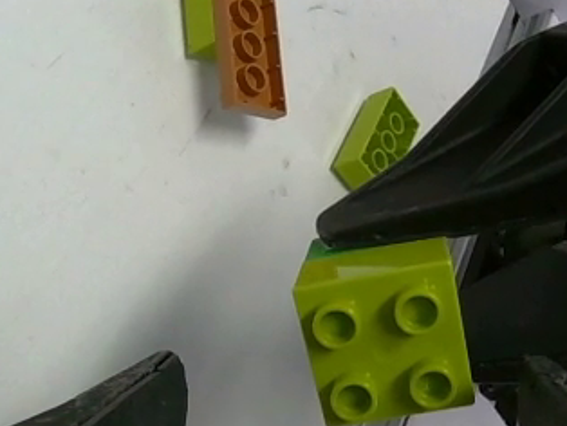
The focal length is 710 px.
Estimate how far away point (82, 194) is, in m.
0.28
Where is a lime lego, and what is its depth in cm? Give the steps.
Location: (380, 329)
Endpoints: (367, 249), (396, 417)
Span in pixels = √((396 - 367)² + (417 - 249)²) = 170 px
Physical span ≈ 3.6 cm
Depth = focal length × physical span / span in pixels = 710 × 3.6 / 170 = 15.0 cm
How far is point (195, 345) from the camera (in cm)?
32.0
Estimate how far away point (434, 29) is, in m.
0.51
